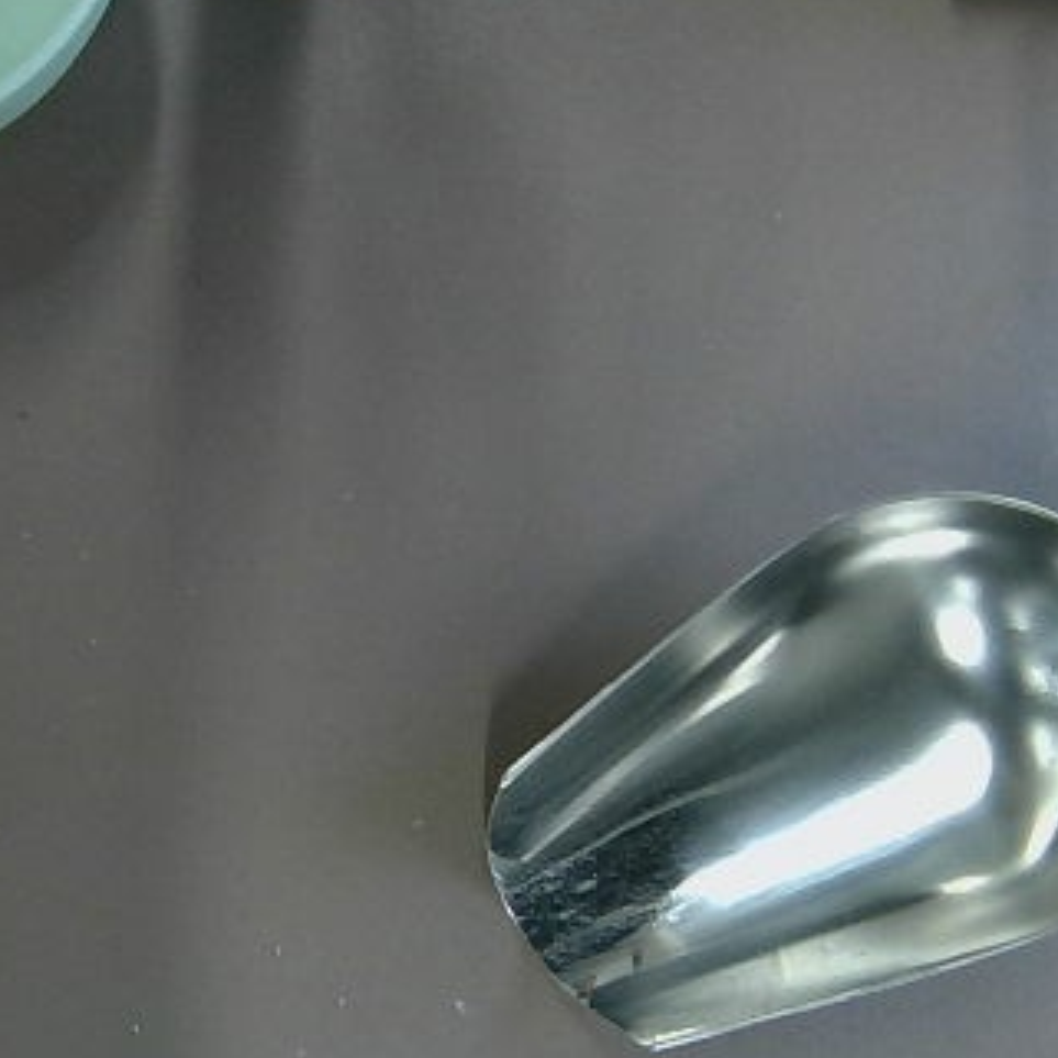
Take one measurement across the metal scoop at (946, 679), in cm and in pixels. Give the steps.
Physical size ≈ 9.7 cm
Edges: (888, 503), (1033, 938)
Size in pixels = √((1033 − 888)² + (938 − 503)²) = 459 px
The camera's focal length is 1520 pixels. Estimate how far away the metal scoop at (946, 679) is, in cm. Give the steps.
Distance = focal length × physical size / size in pixels = 1520 × 9.7 / 459 = 32.1 cm
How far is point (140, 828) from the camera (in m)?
0.352
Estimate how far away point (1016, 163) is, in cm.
35.6
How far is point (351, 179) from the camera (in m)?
0.355
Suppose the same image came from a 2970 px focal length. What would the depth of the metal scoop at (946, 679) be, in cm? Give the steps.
Distance = focal length × physical size / size in pixels = 2970 × 9.7 / 459 = 62.8 cm
